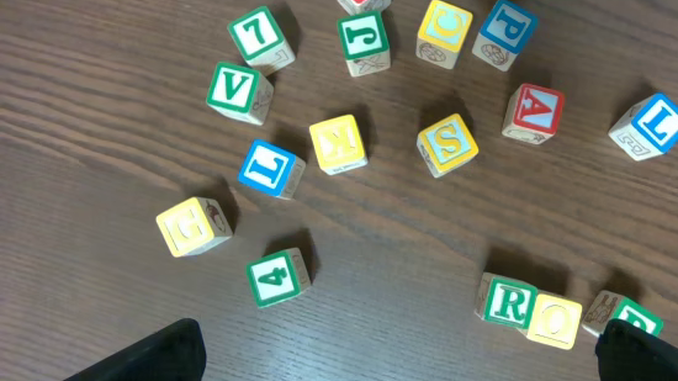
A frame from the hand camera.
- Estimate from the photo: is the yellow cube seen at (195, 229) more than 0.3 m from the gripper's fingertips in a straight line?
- no
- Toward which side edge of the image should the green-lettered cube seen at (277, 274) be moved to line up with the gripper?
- right
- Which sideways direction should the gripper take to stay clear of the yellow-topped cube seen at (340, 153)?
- right
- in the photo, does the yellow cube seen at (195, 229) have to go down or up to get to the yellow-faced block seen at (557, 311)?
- down
